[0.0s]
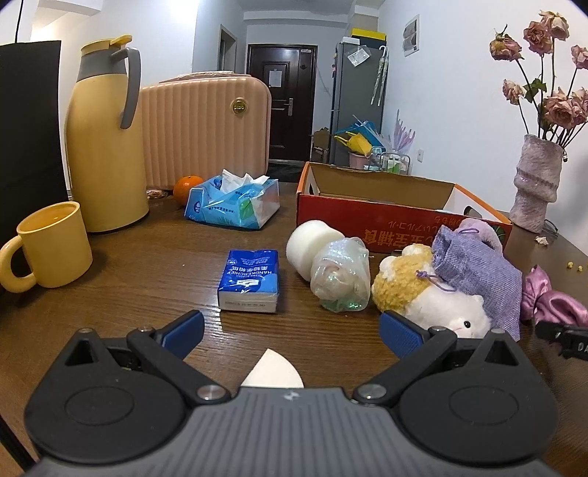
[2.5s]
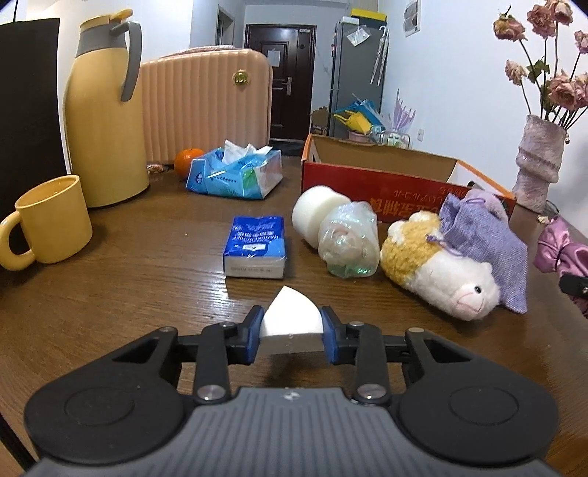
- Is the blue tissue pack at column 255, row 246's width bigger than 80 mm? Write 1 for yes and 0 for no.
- 0
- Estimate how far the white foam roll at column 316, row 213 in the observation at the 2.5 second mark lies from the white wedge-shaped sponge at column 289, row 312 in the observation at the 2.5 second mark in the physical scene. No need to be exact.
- 136 mm
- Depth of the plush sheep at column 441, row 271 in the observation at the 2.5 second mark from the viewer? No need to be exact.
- 195 mm
